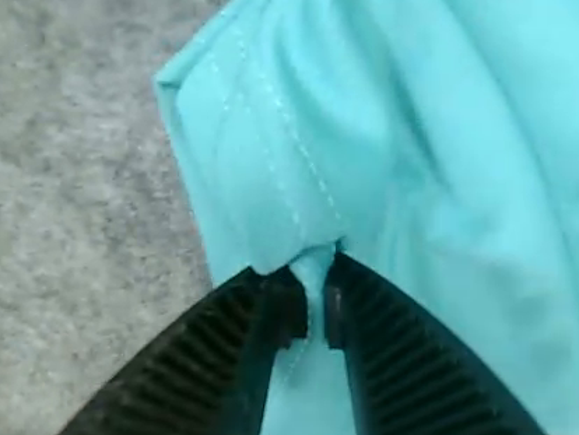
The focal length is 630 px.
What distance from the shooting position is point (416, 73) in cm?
12.0

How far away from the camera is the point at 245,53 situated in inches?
4.90

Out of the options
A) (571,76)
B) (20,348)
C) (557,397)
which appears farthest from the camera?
(20,348)

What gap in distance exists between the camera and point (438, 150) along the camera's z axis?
125mm

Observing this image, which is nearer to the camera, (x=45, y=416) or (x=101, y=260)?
(x=101, y=260)

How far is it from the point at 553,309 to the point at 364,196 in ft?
0.16

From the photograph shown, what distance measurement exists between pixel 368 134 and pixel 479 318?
0.05 m

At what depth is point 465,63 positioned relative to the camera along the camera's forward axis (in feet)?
0.39

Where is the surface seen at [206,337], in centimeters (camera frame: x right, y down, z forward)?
(-1.4, 2.0, 10.7)

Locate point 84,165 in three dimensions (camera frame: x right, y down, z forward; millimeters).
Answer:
(-47, -12, 148)

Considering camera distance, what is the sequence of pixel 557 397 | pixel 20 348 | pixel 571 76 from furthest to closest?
pixel 20 348
pixel 557 397
pixel 571 76

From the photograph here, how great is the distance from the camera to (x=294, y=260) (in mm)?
132

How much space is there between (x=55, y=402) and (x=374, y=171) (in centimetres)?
12.4

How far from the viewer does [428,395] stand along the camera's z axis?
0.09 meters

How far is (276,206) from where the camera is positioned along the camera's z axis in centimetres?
13.0

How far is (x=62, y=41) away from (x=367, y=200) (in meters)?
0.07

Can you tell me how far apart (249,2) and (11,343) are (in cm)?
11.8

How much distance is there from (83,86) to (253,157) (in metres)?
0.04

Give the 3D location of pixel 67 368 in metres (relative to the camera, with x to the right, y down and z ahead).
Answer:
(-0.062, 0.042, 0.184)

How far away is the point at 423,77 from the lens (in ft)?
0.39

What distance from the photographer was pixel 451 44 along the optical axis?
0.384ft

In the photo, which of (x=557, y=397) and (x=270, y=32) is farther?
(x=557, y=397)

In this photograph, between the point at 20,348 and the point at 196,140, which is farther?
the point at 20,348
